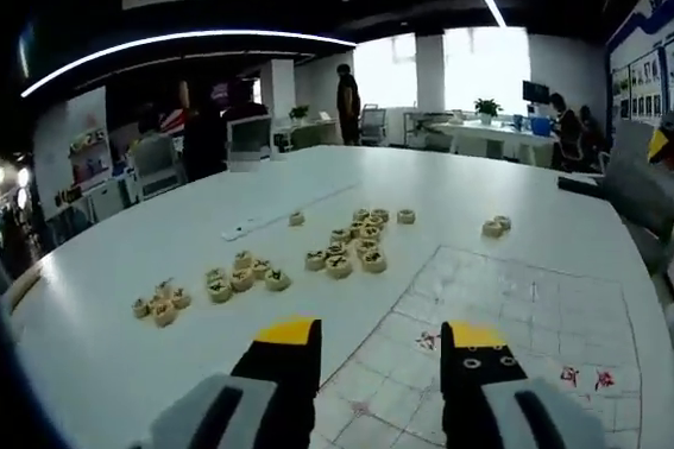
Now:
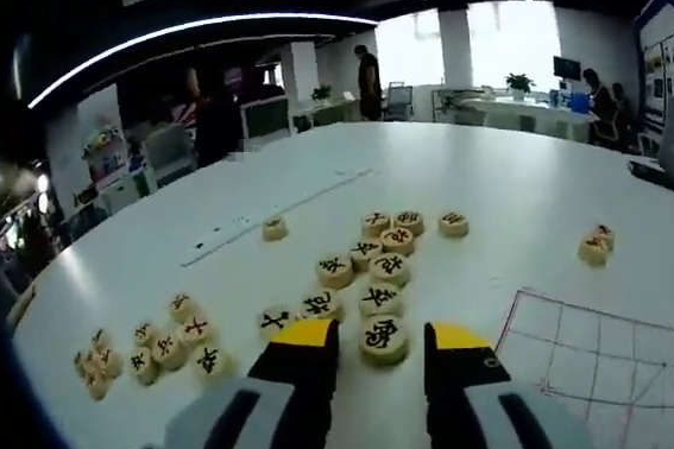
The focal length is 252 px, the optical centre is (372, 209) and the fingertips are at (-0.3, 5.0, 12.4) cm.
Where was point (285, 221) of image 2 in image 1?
[287, 223]
